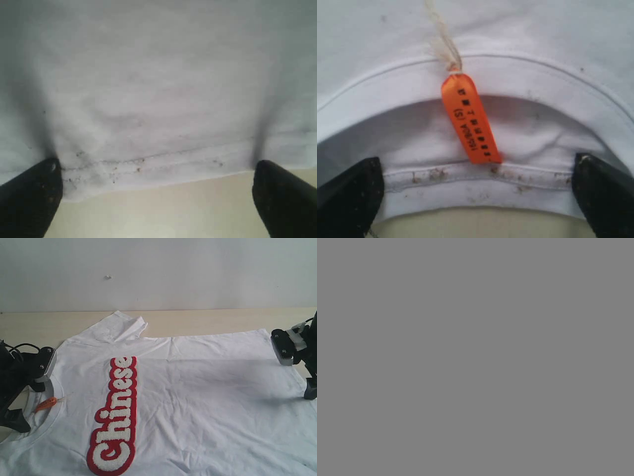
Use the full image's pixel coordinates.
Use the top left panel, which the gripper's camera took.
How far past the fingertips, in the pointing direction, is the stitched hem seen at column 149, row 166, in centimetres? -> 1.5
